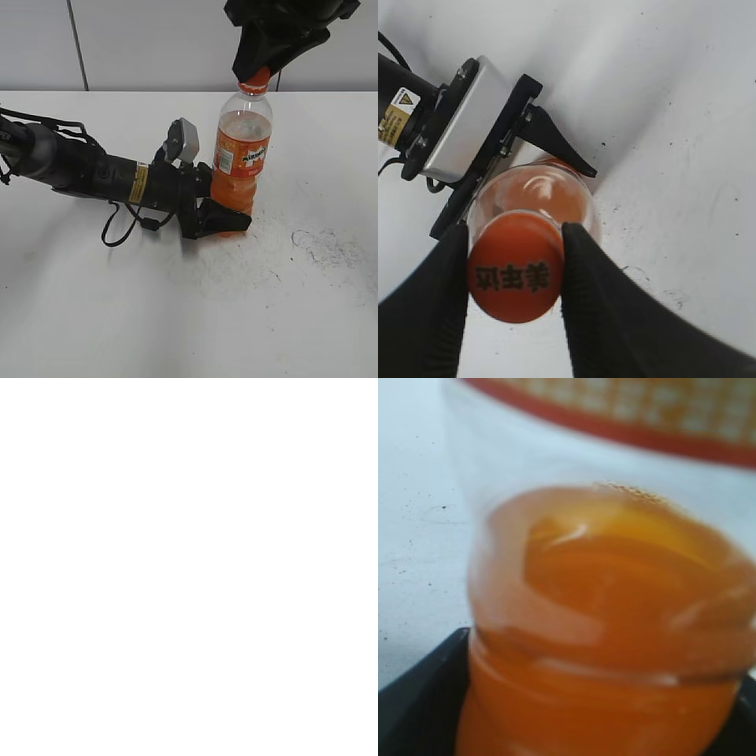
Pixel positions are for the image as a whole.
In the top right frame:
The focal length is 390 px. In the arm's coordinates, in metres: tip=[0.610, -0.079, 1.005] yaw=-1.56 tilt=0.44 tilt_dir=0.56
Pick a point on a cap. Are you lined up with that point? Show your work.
Cap: pixel (515, 266)
Going straight down, the gripper lands at: (516, 255)
Error right in the image ≈ 0.004 m
Error up in the image ≈ 0.002 m
Image right, in the arm's axes = (cos(yaw), sin(yaw)) = (cos(-1.56), sin(-1.56)) = (0.011, -1.000)
Image up, in the arm's axes = (-sin(yaw), cos(yaw)) = (1.000, 0.011)
Move = error right · image right + error up · image up = 0.004 · (0.011, -1.000) + 0.002 · (1.000, 0.011) = (0.002, -0.004) m
New position = tip + move = (0.610, -0.079) + (0.002, -0.004) = (0.612, -0.083) m
Length of the move = √(0.002² + (-0.004)²) = 0.004 m
Lined up (within 0.02 m)? 0.004 < 0.02, so yes
